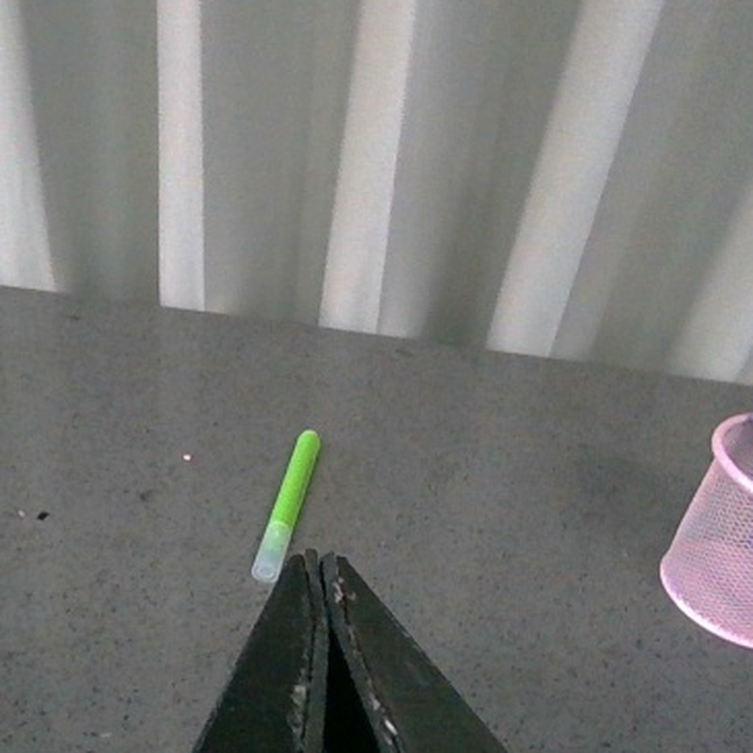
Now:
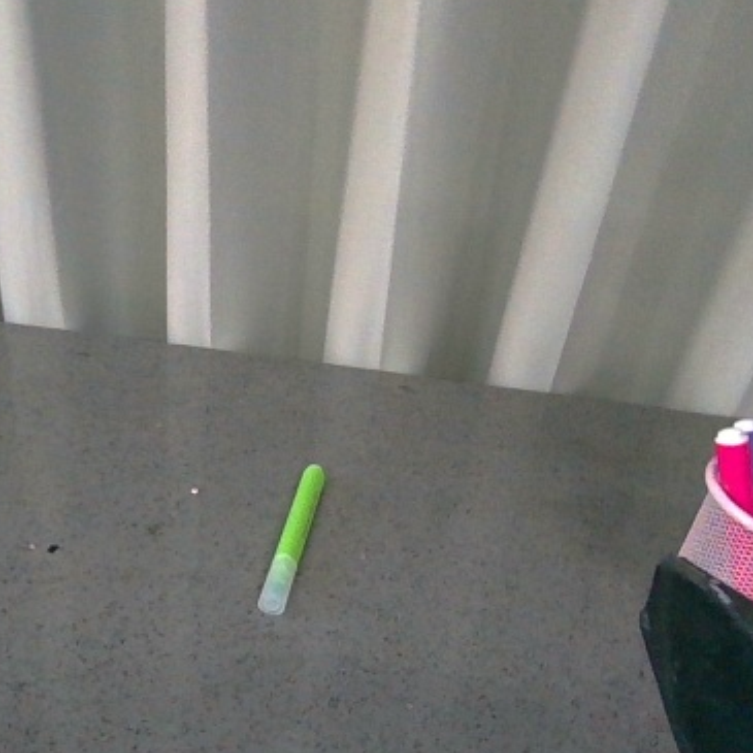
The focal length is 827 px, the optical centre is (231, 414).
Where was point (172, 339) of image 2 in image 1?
[164, 301]
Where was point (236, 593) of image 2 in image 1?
[229, 560]
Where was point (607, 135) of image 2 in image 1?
[613, 92]
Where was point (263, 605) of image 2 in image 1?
[256, 573]
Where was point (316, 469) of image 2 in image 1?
[311, 434]
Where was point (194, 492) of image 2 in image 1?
[187, 457]
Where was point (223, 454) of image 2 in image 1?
[217, 420]
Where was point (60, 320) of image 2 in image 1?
[50, 283]
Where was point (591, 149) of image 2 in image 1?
[595, 107]
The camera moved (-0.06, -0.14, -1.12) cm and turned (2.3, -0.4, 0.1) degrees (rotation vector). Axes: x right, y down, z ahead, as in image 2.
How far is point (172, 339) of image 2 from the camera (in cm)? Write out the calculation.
Match in image 1: (164, 301)
Lens distortion: small
Without the rotation = (164, 301) rotated by (-2.3, 0.4, -0.1) degrees = (170, 335)
Parallax in y = 335 - 339 = -4 px, too small to triangulate
Depth ≈ 74.2 cm
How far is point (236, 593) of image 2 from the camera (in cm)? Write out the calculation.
Match in image 1: (229, 560)
Lens distortion: small
Without the rotation = (229, 560) rotated by (-2.3, 0.4, -0.1) degrees = (235, 594)
Parallax in x = 235 - 236 = -1 px, too small to triangulate
Depth ≈ 47.3 cm
